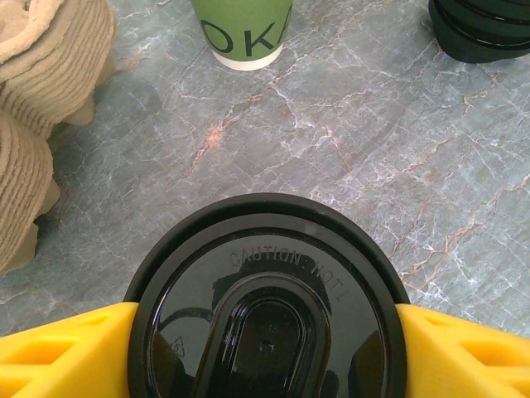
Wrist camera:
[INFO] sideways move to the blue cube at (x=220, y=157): No blue cube visible
[INFO] the takeout coffee at (x=273, y=249) from fingertips, gripper axes: Right 0.002 m, up 0.020 m, forward 0.007 m
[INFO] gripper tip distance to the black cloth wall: Black cloth wall not visible
